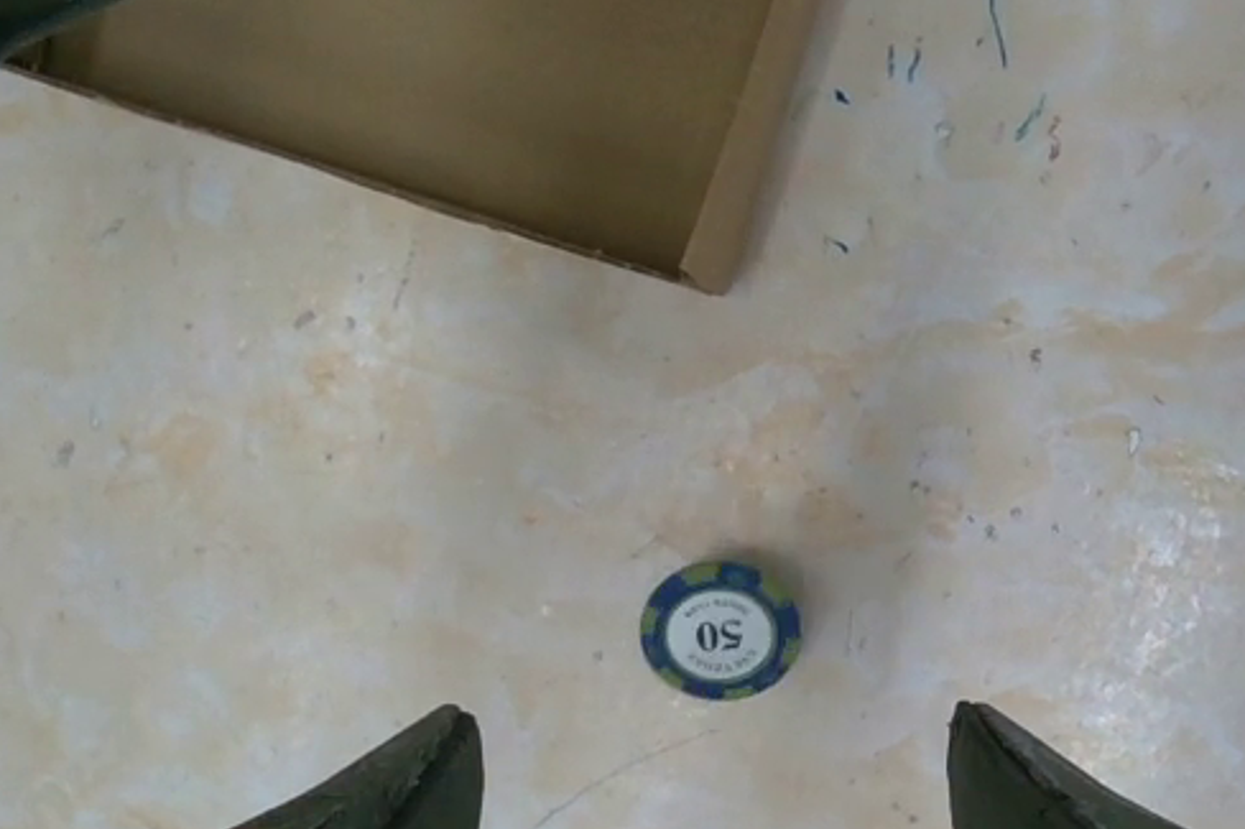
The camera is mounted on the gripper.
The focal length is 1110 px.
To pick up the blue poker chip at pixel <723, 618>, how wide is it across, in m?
My estimate is 0.040 m.
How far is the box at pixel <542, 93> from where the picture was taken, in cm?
Somewhere near 27.0 cm.
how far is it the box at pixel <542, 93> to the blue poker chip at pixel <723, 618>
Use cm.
Somewhere around 13.7 cm.
